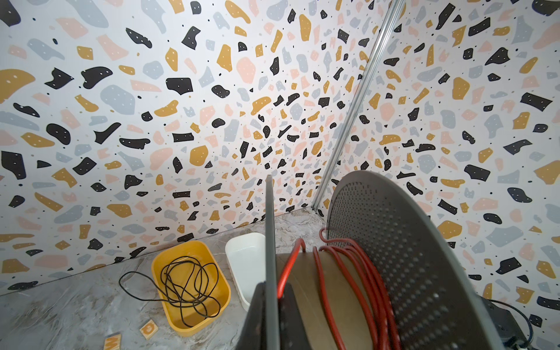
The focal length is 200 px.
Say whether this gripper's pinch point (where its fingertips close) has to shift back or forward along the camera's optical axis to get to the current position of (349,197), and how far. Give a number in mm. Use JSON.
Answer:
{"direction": "forward", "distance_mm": 50}

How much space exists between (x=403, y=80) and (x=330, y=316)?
84.3 centimetres

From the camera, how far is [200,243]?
0.661 meters

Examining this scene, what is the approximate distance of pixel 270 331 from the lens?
6.5 centimetres

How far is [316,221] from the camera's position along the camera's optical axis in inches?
38.82

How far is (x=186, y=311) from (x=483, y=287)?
895mm

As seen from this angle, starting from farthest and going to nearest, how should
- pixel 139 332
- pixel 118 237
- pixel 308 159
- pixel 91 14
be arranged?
1. pixel 308 159
2. pixel 118 237
3. pixel 139 332
4. pixel 91 14

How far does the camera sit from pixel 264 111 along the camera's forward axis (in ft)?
2.073

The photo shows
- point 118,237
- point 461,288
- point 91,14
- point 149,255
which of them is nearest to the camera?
point 461,288

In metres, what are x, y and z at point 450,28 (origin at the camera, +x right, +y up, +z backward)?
(0.522, 0.440, -0.592)

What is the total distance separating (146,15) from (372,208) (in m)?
0.510

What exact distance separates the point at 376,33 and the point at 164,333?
1097 millimetres

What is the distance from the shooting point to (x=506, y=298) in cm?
57.1

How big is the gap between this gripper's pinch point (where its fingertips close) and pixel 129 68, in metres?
0.510

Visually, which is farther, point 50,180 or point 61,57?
point 50,180

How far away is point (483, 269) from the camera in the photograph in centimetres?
60.2

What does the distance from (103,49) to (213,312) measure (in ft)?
2.070

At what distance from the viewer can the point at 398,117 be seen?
0.733 metres

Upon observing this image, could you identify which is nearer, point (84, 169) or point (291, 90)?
point (84, 169)

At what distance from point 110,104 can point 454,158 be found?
950mm

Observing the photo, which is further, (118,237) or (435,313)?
(118,237)

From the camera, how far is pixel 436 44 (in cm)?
62.2

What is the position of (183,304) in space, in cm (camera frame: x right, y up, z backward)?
(-26.6, -32.0, -56.6)

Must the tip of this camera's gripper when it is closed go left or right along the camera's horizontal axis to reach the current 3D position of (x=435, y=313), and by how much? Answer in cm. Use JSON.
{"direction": "right", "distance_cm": 5.9}

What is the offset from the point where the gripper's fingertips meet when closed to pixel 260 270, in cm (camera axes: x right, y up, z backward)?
(-5.5, -23.7, -61.2)

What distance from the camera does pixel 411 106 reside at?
69.5 cm

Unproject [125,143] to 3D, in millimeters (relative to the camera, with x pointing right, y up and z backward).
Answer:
(-360, 92, -468)
